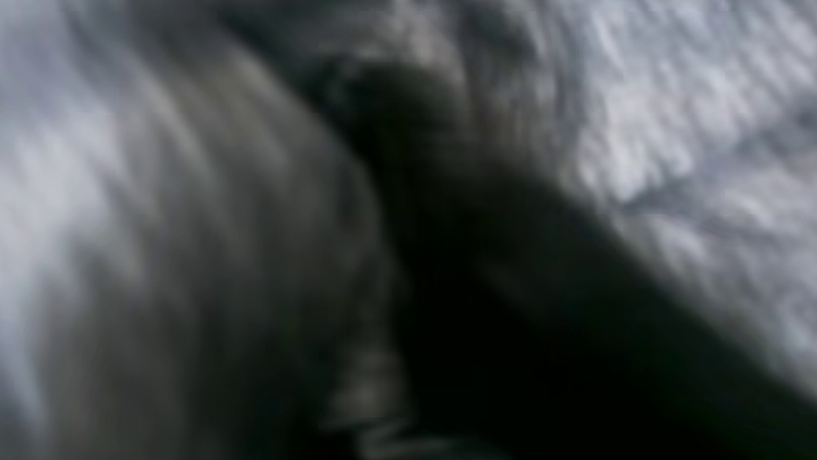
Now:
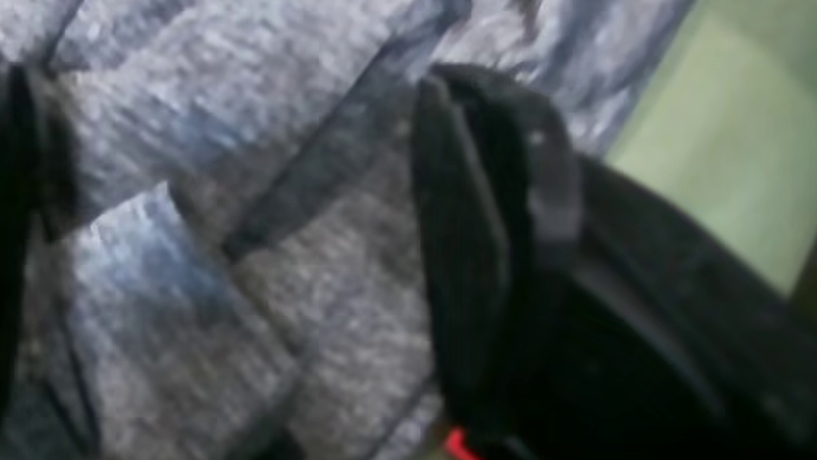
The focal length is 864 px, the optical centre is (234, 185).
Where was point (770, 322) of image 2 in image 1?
on the gripper
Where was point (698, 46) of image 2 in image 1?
out of view
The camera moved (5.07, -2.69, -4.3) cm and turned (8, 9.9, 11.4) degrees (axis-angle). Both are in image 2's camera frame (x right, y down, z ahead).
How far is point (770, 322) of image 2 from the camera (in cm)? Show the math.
Same point in image 1: it moves with the camera, so can't triangulate
Depth by eye ≈ 6.4 cm
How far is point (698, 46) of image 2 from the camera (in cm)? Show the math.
Same point in image 1: out of view, so can't triangulate
Depth by eye ≈ 18.5 cm
